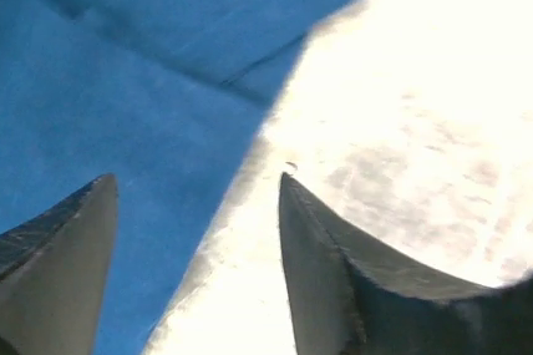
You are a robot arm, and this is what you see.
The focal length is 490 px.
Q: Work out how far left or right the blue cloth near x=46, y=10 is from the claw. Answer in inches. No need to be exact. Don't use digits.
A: left three inches
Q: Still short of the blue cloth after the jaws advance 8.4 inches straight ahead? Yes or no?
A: no
